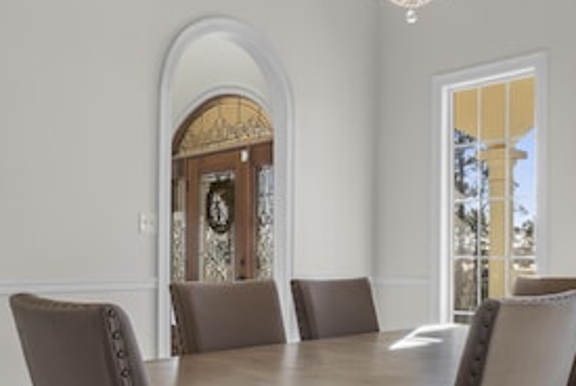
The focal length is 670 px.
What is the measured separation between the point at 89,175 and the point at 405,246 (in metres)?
2.34

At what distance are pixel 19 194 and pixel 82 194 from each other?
318 millimetres

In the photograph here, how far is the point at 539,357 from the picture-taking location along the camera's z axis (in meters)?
1.53

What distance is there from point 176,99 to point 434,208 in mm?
3630

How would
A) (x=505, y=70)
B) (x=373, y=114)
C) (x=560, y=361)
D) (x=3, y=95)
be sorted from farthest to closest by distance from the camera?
(x=373, y=114), (x=505, y=70), (x=3, y=95), (x=560, y=361)

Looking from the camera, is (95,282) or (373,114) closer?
(95,282)

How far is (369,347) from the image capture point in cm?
244

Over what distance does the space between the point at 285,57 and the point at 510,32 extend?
1469 millimetres

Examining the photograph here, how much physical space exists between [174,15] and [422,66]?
184 cm

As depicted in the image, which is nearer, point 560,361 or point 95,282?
point 560,361

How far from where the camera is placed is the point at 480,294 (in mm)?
4517

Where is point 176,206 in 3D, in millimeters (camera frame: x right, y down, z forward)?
(-1215, 176, 7602)

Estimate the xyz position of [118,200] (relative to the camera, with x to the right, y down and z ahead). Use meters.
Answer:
(-0.91, 0.05, 3.73)

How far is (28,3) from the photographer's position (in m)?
3.47

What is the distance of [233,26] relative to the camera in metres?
4.32

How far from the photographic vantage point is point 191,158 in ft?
24.3

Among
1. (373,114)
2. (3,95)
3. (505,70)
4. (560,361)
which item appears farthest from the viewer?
(373,114)

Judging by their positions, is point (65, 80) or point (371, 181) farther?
point (371, 181)

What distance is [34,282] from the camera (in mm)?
3377

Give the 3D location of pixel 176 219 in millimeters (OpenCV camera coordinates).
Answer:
(-1220, 316, 7613)

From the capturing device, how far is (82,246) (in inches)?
140

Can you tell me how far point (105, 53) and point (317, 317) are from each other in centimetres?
186

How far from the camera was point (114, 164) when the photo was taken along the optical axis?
3724 mm
